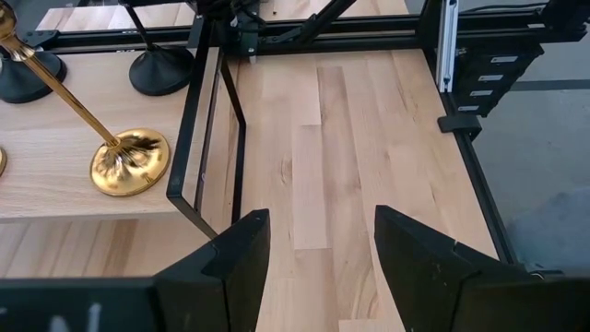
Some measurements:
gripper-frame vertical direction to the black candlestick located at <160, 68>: up
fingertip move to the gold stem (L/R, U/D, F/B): left by 154 mm, up by 59 mm and forward by 70 mm
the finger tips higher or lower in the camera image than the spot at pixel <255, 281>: higher
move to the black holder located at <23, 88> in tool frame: left by 286 mm, up by 30 mm and forward by 209 mm
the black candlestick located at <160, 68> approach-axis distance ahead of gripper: 219 mm
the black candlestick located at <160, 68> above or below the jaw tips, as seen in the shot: above
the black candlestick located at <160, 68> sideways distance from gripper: left by 149 mm
